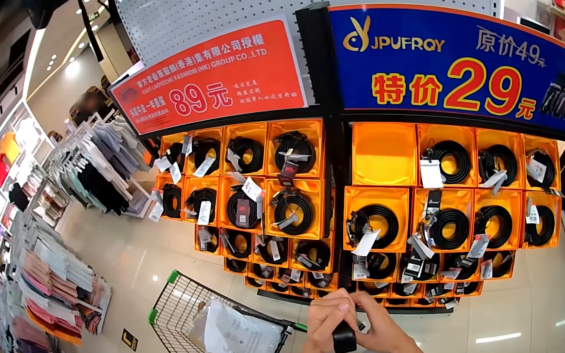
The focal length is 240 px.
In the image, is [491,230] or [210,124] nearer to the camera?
[491,230]

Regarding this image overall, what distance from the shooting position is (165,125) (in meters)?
0.649

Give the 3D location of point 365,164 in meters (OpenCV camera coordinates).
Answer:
(0.204, -0.031, 0.557)

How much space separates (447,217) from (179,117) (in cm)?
73.8

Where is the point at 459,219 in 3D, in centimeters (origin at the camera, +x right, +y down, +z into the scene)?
(40.2, 9.5, 42.0)

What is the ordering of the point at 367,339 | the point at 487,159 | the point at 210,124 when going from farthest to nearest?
the point at 210,124 → the point at 487,159 → the point at 367,339

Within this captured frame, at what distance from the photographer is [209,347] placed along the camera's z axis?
967 millimetres

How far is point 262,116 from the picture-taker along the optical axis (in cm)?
56.7

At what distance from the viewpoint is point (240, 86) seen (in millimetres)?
485

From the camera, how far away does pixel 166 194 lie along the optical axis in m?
0.768

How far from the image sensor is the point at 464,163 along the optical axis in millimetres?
426

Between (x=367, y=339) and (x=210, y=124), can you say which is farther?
(x=210, y=124)

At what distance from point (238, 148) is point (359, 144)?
1.069ft

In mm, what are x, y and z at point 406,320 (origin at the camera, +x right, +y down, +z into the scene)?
(788, 953, 1170)

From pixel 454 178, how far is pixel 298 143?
0.386 m

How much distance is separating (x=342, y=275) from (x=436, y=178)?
931mm

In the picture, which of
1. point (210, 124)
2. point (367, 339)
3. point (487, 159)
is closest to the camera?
point (367, 339)

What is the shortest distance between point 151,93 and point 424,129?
717 mm

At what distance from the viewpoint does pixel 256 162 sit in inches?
24.85

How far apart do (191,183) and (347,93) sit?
1.844 ft

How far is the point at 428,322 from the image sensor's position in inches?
44.28

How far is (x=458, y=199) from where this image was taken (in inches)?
17.12
